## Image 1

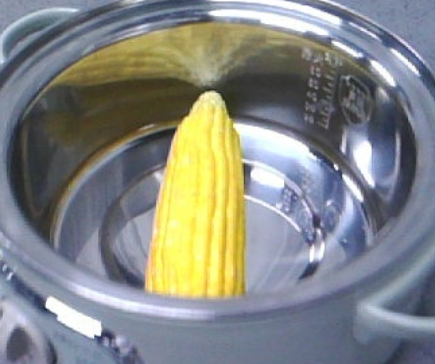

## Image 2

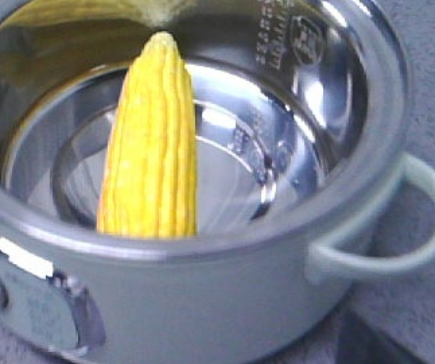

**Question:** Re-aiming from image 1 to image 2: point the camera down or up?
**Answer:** down

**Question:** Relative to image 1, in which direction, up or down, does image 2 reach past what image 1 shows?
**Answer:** down

